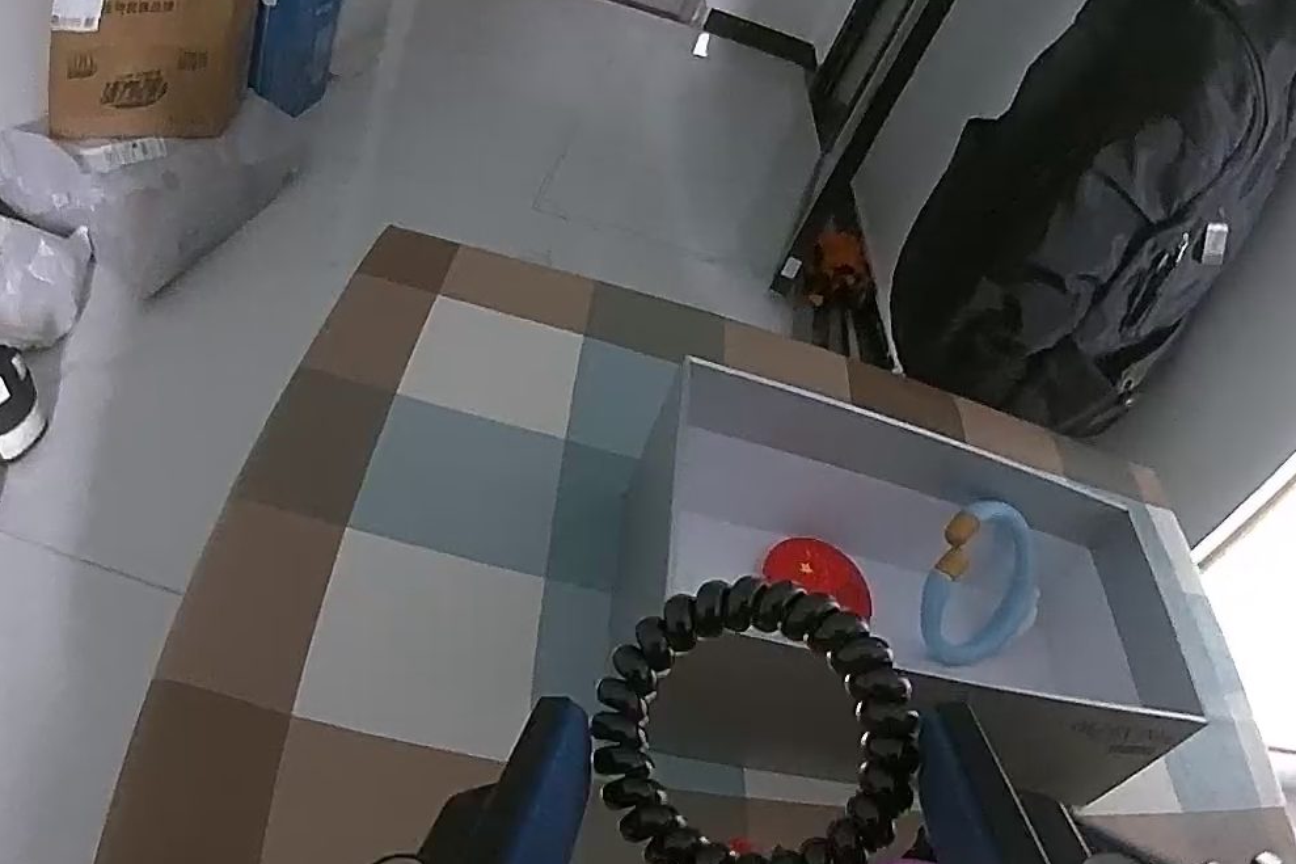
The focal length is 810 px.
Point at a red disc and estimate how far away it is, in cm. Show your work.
Position in the image: (827, 568)
Edges: (771, 551), (869, 591)
Size in the image = √((869 − 771)² + (591 − 551)²) = 106 px
Real size ≈ 3.8 cm
Depth = focal length × real size / size in the image = 810 × 3.8 / 106 = 29.0 cm
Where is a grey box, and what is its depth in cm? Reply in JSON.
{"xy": [747, 462], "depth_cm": 26.5}
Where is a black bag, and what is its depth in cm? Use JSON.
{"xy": [1081, 219], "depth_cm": 50.1}
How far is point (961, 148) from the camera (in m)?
0.675
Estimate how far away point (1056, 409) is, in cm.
57.8
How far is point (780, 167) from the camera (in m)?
1.599
